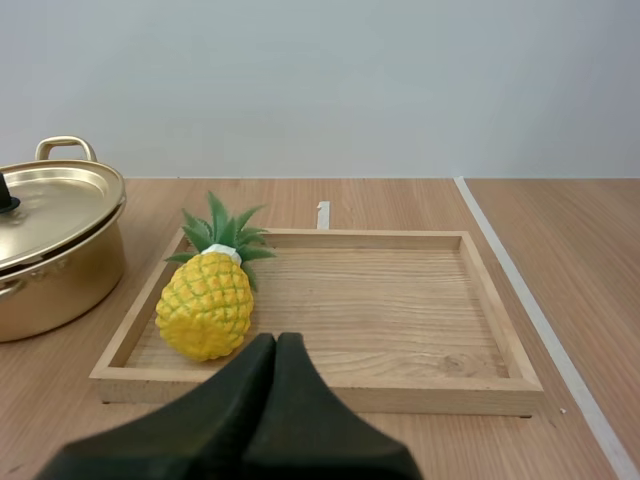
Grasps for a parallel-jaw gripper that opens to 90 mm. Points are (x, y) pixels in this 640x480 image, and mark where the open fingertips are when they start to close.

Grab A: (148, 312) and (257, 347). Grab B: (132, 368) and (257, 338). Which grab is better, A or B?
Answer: A

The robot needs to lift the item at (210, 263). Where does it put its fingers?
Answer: [[151, 321], [261, 298]]

